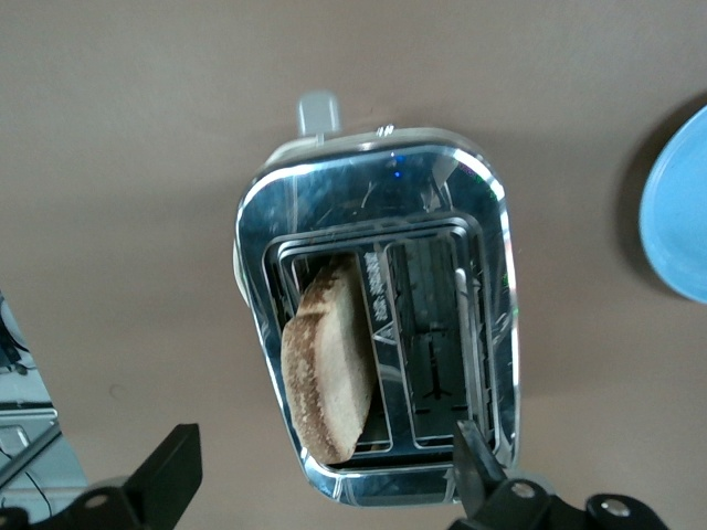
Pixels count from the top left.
Next target the bread slice: what gripper-frame move gets the fingertips there (millimetres)?
Left by 5 millimetres, up by 13 millimetres, forward by 63 millimetres

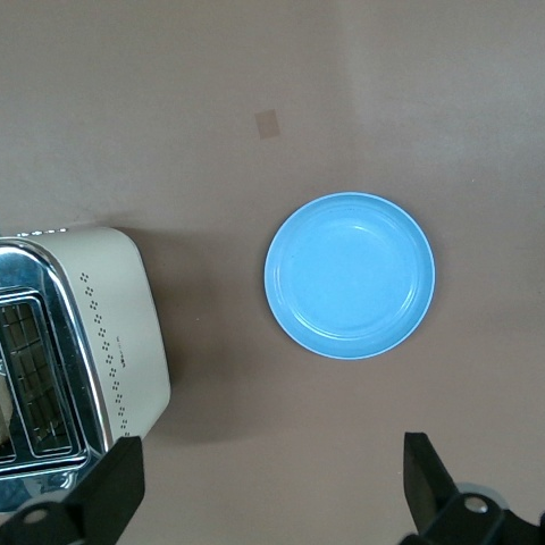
Next target the toaster: what gripper-frame move gets the fingertips there (millimetres)?
Left by 194 millimetres, up by 23 millimetres, forward by 202 millimetres

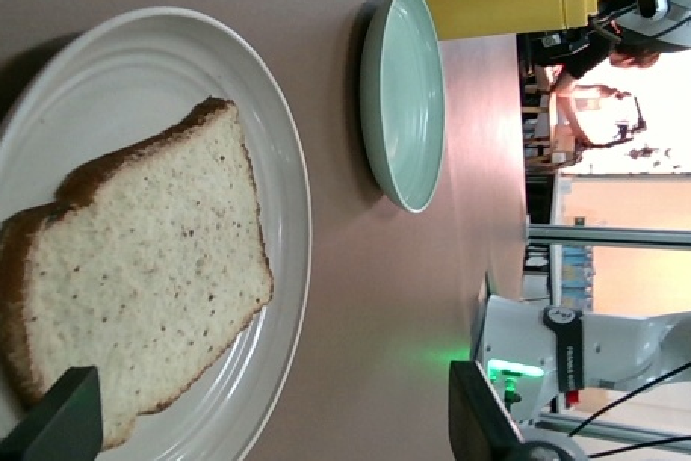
Next target the slice: what gripper-frame move gets the fingertips there (millimetres)?
Left by 56 millimetres, up by 13 millimetres, forward by 51 millimetres

